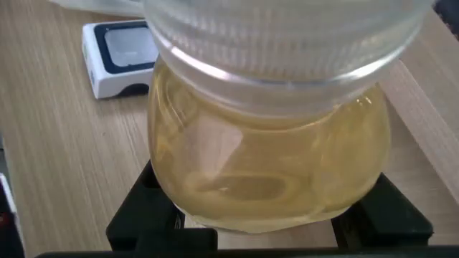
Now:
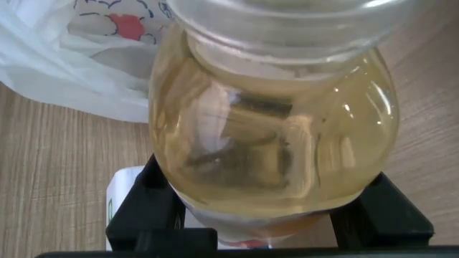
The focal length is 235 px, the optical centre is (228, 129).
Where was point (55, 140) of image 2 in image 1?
[51, 30]
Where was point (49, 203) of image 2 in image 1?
[58, 59]
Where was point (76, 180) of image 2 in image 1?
[69, 50]
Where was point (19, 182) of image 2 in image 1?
[38, 49]
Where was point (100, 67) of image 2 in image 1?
out of view
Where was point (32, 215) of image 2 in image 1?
[51, 63]
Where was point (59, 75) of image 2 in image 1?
out of view
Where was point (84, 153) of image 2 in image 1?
[70, 37]
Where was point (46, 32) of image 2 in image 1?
out of view
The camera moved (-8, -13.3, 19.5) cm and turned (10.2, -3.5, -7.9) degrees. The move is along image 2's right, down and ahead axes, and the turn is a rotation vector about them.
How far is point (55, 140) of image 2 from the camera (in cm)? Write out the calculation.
Match in image 1: (51, 30)
Lens distortion: small
Without the rotation = (51, 30) rotated by (-10.2, 3.5, 7.9) degrees = (93, 59)
Disparity in y = 59 − 140 = -81 px
Pixels from centre = 59 − 129 = -70 px
Depth = (focal length × move down − pixels from centre × move ahead) / disparity = (235 × (-13.3) − (-70) × 19.5) / (-81) = (-3125.5 − (-1365)) / (-81) = -1760.5 / (-81) = 21.7 cm
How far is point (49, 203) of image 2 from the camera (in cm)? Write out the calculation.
Match in image 1: (58, 59)
Lens distortion: small
Without the rotation = (58, 59) rotated by (-10.2, 3.5, 7.9) degrees = (93, 85)
Disparity in y = 85 − 203 = -118 px
Pixels from centre = 85 − 129 = -44 px
Depth = (focal length × move down − pixels from centre × move ahead) / disparity = (235 × (-13.3) − (-44) × 19.5) / (-118) = (-3125.5 − (-858)) / (-118) = -2267.5 / (-118) = 19.2 cm
